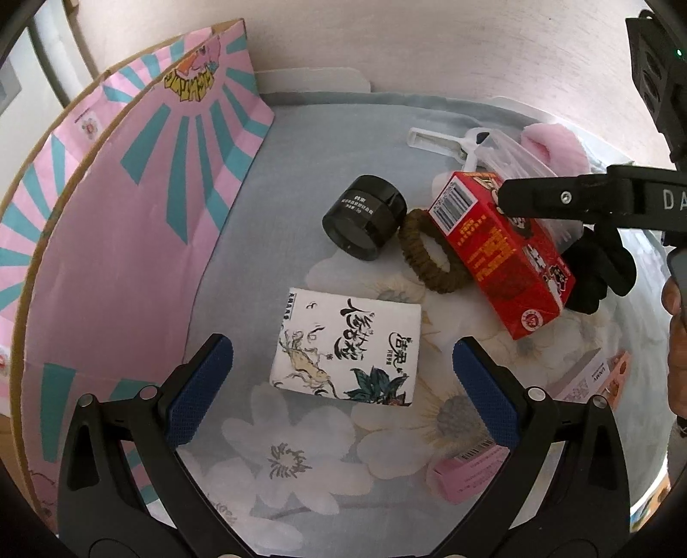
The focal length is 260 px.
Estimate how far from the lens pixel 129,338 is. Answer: 9.0cm
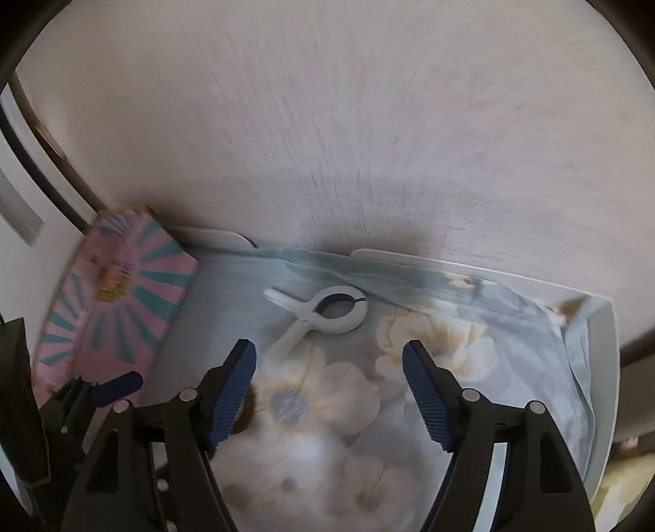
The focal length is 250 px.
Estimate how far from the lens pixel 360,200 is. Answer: 15.2cm
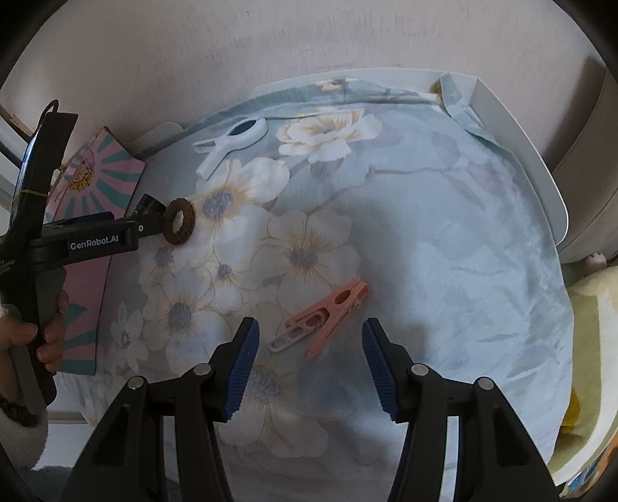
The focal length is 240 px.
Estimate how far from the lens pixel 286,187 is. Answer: 20.0cm
